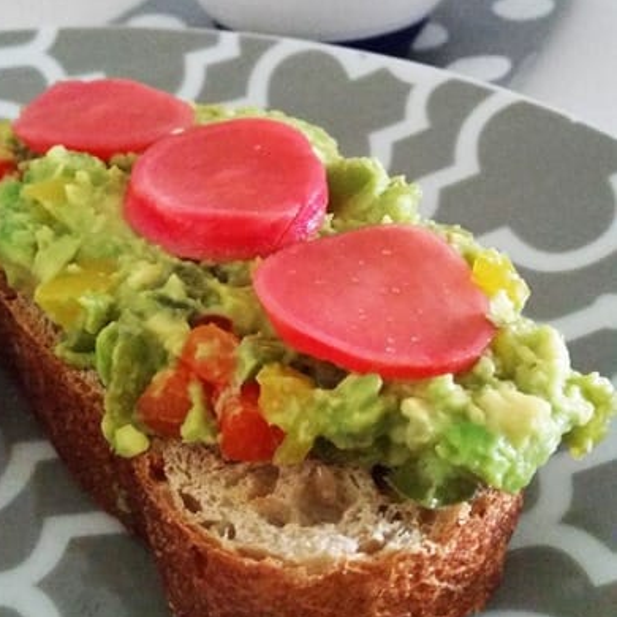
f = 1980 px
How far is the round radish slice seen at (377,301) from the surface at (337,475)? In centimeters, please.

2.7

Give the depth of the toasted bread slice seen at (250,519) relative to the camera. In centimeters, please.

29.2

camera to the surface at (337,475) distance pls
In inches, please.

11.5

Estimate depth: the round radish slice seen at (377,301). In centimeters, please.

28.6

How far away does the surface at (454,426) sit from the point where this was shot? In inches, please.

10.7

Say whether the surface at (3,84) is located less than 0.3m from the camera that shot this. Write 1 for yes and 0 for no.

0

